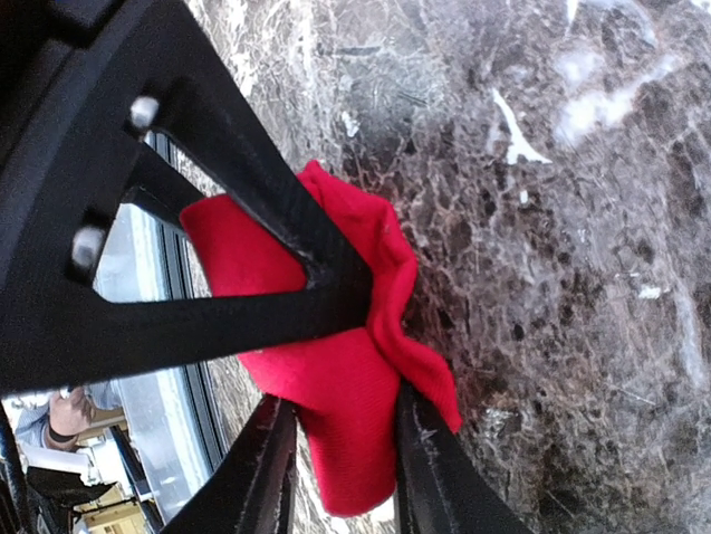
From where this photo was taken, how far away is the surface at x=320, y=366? Around 7.2 centimetres.
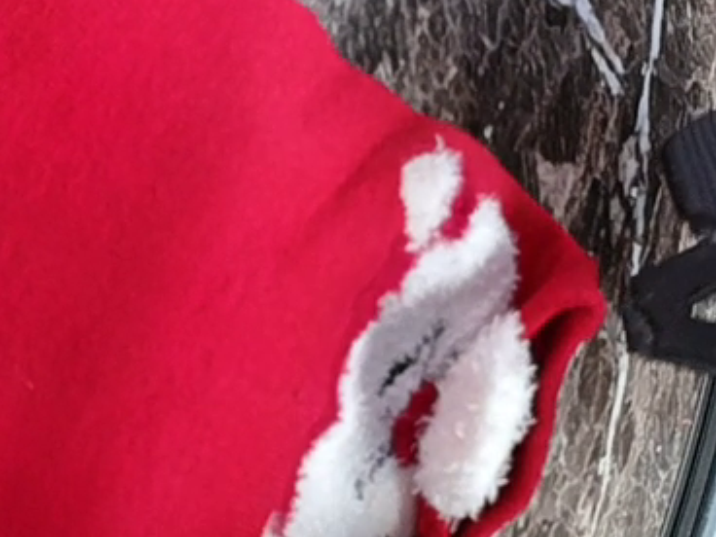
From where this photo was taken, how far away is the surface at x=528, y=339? Around 8.9 centimetres.
